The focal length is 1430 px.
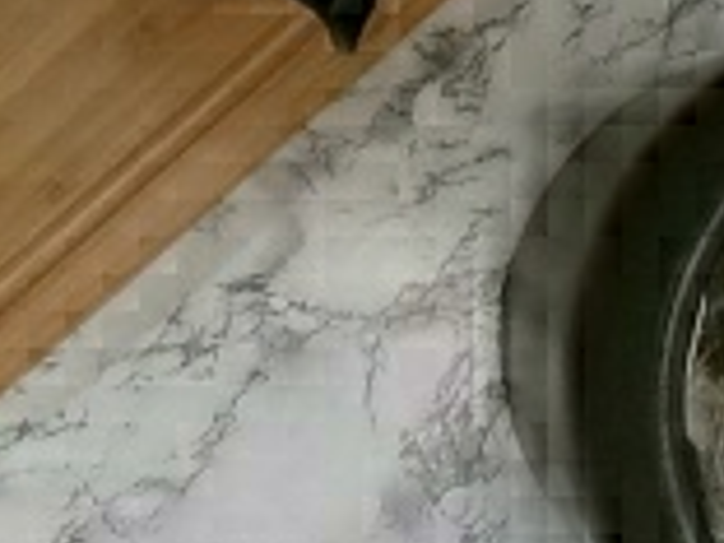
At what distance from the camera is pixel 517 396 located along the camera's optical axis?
1.319 feet

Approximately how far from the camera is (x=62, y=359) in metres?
0.40

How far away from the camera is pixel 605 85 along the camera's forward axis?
0.40 meters

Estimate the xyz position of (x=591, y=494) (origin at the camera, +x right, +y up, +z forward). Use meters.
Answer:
(0.045, -0.044, 0.277)

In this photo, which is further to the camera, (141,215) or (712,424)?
(141,215)

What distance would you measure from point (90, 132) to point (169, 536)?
114 millimetres

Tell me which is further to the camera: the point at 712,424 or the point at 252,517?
the point at 252,517

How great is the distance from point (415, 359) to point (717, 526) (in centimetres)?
14.6

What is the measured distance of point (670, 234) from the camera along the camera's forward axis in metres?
0.26

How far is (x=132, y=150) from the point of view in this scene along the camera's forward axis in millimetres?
382

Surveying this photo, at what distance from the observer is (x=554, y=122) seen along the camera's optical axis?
15.80 inches

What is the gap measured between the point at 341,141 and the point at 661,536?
17.1 centimetres

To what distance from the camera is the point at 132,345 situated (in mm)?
401

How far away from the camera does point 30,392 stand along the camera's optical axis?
40.1 cm

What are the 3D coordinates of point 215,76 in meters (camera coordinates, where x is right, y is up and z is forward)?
(-0.039, 0.052, 0.382)

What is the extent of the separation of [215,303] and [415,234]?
0.193ft

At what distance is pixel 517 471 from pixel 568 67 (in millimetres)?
115

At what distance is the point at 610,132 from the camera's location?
0.40 metres

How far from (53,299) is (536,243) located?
13.2 cm

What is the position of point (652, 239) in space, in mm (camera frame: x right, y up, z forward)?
(54, 6, 266)
